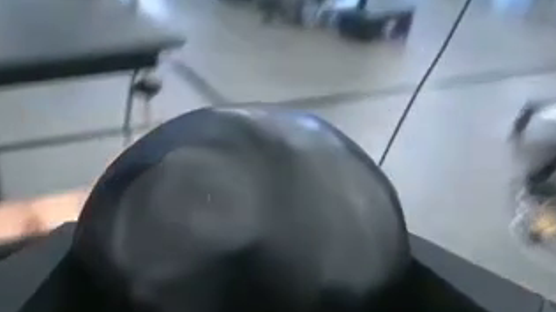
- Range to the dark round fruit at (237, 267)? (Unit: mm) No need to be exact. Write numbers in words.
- Seventy-seven millimetres
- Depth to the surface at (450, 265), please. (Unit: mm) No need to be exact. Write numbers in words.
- Ninety-two millimetres
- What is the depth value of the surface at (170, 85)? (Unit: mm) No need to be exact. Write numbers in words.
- Three thousand five hundred thirteen millimetres
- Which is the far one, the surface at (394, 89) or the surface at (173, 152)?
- The surface at (394, 89)
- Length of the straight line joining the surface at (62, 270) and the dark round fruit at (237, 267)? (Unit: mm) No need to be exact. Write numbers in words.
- Twenty-seven millimetres
